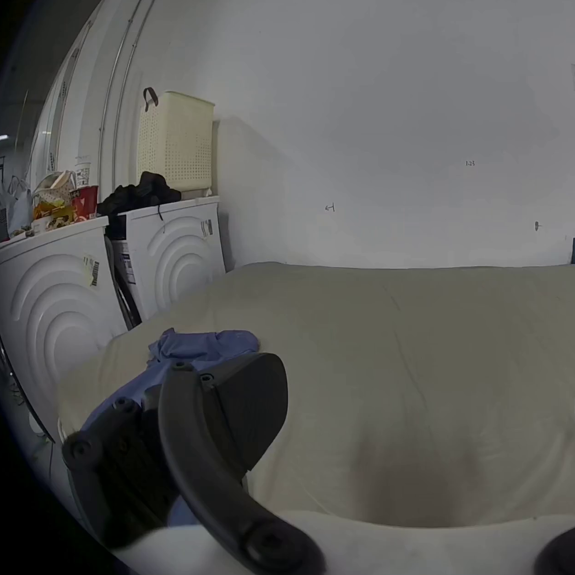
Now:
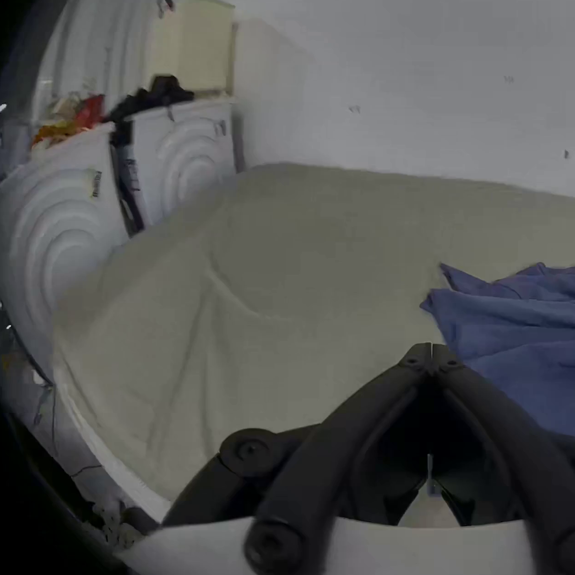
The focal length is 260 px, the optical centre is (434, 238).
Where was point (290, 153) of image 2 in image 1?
[275, 251]
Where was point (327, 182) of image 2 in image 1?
[308, 284]
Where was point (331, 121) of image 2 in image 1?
[310, 221]
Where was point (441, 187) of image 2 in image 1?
[416, 279]
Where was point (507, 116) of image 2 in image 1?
[473, 200]
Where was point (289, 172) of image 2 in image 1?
[274, 272]
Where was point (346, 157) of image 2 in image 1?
[327, 255]
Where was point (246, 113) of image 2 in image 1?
[231, 212]
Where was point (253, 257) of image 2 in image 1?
hidden
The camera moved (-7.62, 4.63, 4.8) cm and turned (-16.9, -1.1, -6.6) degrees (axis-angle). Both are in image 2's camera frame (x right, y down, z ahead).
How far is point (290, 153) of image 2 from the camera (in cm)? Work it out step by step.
Match in image 1: (275, 251)
Lens distortion: too large to triangulate
Depth by eye ≈ 108.4 cm
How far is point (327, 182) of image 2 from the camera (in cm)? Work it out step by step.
Match in image 1: (308, 284)
Lens distortion: too large to triangulate
Depth by eye ≈ 84.0 cm
